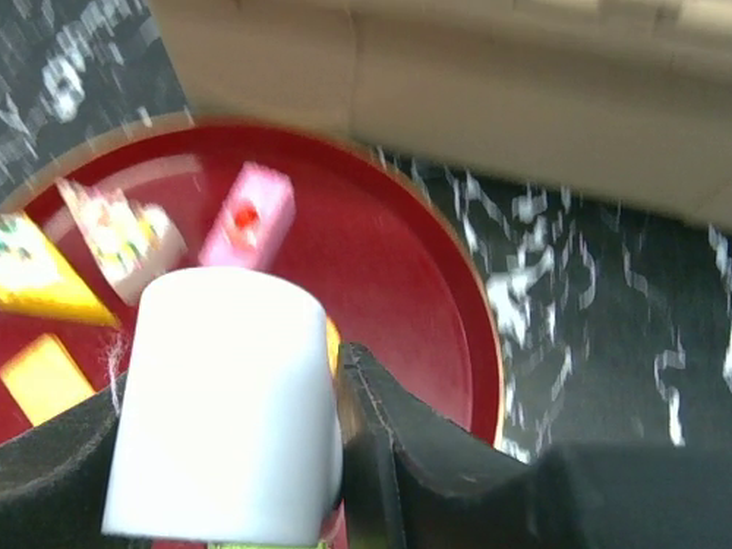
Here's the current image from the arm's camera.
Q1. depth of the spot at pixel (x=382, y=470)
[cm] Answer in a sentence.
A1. The z-distance from the camera to the spot at pixel (x=382, y=470) is 7.7 centimetres.

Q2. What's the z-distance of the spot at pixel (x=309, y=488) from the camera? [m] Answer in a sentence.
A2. Looking through the camera, the spot at pixel (x=309, y=488) is about 0.101 metres away.

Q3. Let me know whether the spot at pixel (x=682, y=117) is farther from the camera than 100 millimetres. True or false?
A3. True

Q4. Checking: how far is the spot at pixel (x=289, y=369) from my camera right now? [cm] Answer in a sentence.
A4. The distance between the lens and the spot at pixel (x=289, y=369) is 10.6 centimetres.

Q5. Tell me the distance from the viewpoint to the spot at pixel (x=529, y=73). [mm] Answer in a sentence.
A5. The spot at pixel (x=529, y=73) appears at a camera distance of 297 millimetres.

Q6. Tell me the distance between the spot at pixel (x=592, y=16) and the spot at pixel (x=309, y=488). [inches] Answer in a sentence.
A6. The spot at pixel (x=309, y=488) lies at a distance from the spot at pixel (x=592, y=16) of about 7.9 inches.

